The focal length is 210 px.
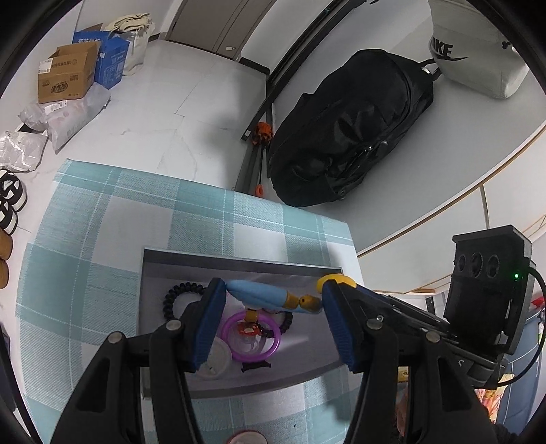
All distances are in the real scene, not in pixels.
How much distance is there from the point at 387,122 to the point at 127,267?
41.6cm

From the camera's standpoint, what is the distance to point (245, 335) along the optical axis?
16.3cm

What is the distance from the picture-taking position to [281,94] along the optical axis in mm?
1144

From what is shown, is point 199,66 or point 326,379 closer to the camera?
point 326,379

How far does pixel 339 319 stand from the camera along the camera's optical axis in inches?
3.31

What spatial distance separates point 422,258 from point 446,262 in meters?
0.213

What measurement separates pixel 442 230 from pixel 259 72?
2.238 metres

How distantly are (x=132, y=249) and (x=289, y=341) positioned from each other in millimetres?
181

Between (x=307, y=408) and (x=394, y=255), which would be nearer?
(x=307, y=408)

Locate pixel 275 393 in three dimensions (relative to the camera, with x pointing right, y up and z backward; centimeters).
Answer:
(0.2, -15.9, -16.5)

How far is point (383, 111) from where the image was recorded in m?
0.278

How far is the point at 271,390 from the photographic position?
0.111 m

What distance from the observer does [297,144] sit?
43.5cm

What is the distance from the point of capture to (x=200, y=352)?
0.068 m

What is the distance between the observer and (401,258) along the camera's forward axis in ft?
1.600

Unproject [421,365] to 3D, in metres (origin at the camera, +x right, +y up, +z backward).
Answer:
(0.055, -0.049, -0.051)

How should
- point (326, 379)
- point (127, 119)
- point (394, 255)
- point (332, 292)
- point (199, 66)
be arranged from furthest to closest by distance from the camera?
1. point (199, 66)
2. point (127, 119)
3. point (394, 255)
4. point (326, 379)
5. point (332, 292)
